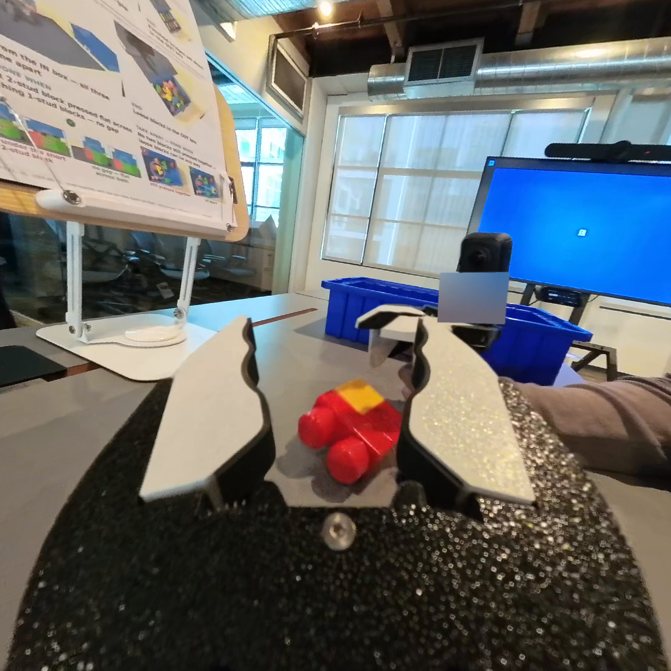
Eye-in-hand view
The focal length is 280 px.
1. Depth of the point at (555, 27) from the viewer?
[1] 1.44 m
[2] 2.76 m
2
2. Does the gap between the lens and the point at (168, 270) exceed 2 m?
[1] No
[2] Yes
2
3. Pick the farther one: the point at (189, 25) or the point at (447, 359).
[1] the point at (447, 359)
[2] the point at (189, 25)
2
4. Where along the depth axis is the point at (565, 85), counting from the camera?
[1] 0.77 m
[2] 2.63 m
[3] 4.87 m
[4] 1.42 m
2
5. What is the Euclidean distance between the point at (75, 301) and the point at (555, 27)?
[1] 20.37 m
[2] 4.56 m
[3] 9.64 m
2
